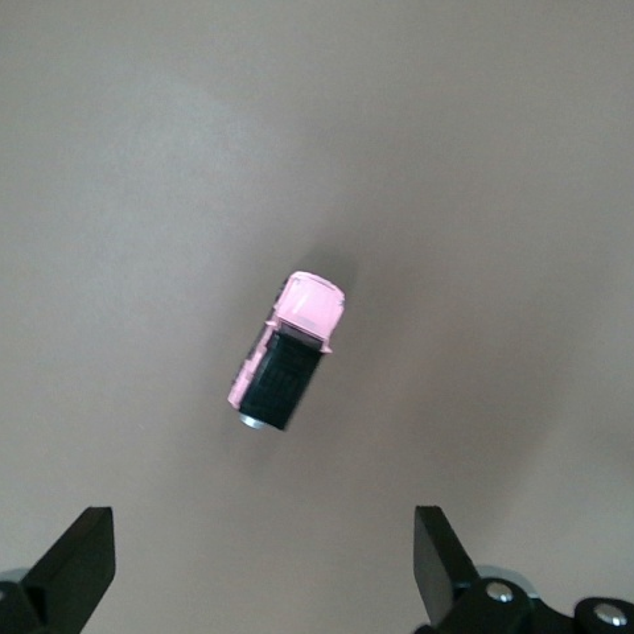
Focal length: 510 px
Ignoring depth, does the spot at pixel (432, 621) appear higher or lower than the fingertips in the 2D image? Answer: lower
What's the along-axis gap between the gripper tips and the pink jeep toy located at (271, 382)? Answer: 23 cm
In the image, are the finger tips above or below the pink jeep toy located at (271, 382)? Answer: below
